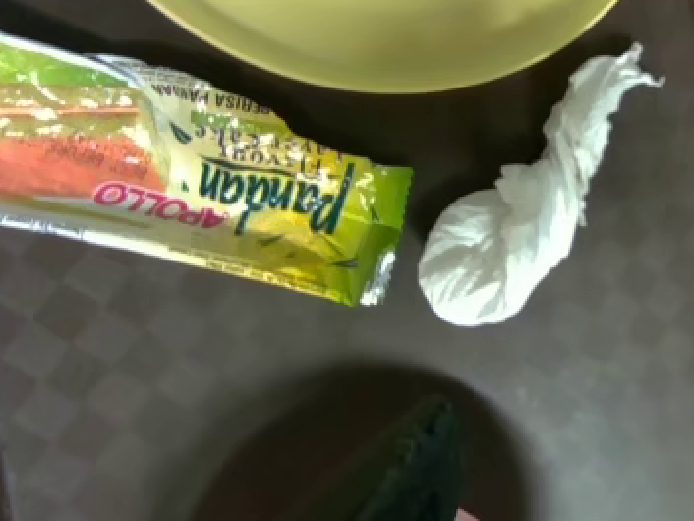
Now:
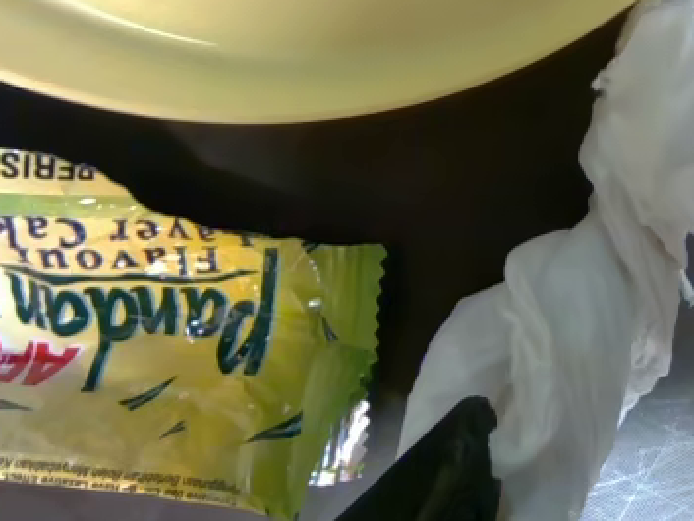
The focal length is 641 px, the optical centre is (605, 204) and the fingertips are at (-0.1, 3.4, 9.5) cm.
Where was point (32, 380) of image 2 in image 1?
[206, 226]
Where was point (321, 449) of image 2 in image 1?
[368, 276]
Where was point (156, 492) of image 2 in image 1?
[282, 282]
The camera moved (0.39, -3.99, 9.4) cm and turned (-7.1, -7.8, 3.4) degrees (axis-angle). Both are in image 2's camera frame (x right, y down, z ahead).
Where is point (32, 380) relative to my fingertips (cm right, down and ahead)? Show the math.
Match in image 1: (206, 226)
Lens distortion: small
Corrected for the turn = (206, 226) rotated by (7.1, 7.8, -3.4) degrees = (317, 167)
Disparity in x = 317 - 32 = 285 px
Pixels from centre = 317 - 605 = -288 px
Depth = (focal length * move right - pixels from centre * move ahead) / disparity = (641 * 0.39 - (-288) * 9.4) / 285 = (249.99 - (-2707.2)) / 285 = 2957.19 / 285 = 10.4 cm
Right of the camera = (x - centre x) * depth / focal length = (32 - 605) * 10.4 / 641 = -9.3 cm
Down from the camera = (y - centre y) * depth / focal length = (380 - 204) * 10.4 / 641 = 2.9 cm
Offset = (right, down, depth) - fingertips = (-9.3, 2.9, 10.4) - (-0.1, 3.4, 9.5) = (-9.2, -0.5, 0.9) cm
Between the fingers? no
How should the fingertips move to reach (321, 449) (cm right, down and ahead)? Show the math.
Match in image 1: (368, 276)
Lens distortion: small
Corrected for the turn = (368, 276) rotated by (7.1, 7.8, -3.4) degrees = (466, 206)
Disparity in y = 206 - 449 = -243 px
Pixels from centre = 206 - 204 = 2 px
Depth = (focal length * move down - pixels from centre * move ahead) / disparity = (641 * (-3.99) - 2 * 9.4) / (-243) = (-2557.59 - 18.8) / (-243) = -2576.39 / (-243) = 10.6 cm
Right of the camera = (x - centre x) * depth / focal length = (321 - 605) * 10.6 / 641 = -4.7 cm
Down from the camera = (y - centre y) * depth / focal length = (449 - 204) * 10.6 / 641 = 4.1 cm
Offset = (right, down, depth) - fingertips = (-4.7, 4.1, 10.6) - (-0.1, 3.4, 9.5) = (-4.6, 0.7, 1.1) cm
Between the fingers? maybe
